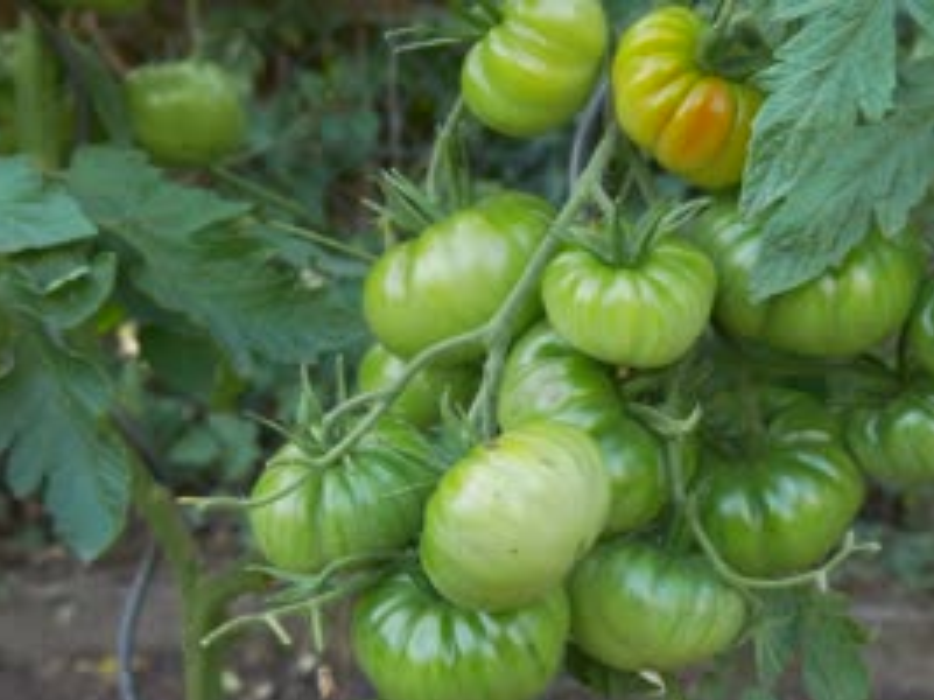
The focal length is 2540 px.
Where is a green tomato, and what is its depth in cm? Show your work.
Position in the image: (813, 302)
Edges: (718, 274), (907, 306)
Apparent size = √((907 − 718)² + (306 − 274)²) = 192 px
Actual size ≈ 6.0 cm
Distance = focal length × actual size ÷ apparent size = 2540 × 6.0 ÷ 192 = 79.4 cm
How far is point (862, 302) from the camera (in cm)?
79.2
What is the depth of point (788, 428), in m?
0.85
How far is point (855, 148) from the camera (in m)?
0.77
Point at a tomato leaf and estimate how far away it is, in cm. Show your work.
Position in the image: (204, 260)
Edges: (75, 159), (334, 348)
Apparent size = √((334 − 75)² + (348 − 159)²) = 321 px
Actual size ≈ 13.0 cm
Distance = focal length × actual size ÷ apparent size = 2540 × 13.0 ÷ 321 = 102.9 cm
